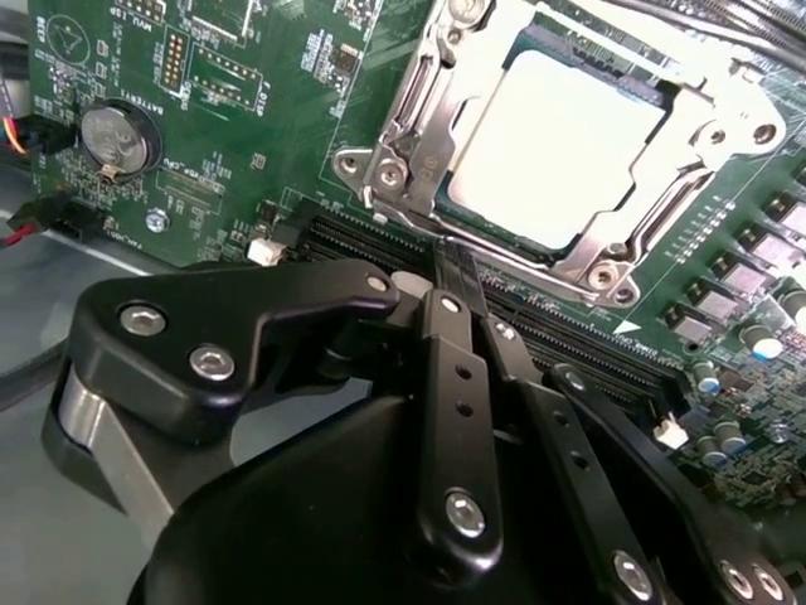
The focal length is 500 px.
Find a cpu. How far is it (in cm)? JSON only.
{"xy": [554, 140], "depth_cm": 12.6}
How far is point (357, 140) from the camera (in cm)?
14.1
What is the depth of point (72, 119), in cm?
15.0
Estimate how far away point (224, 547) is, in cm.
5.5
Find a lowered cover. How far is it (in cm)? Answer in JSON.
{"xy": [409, 126], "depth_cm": 13.1}
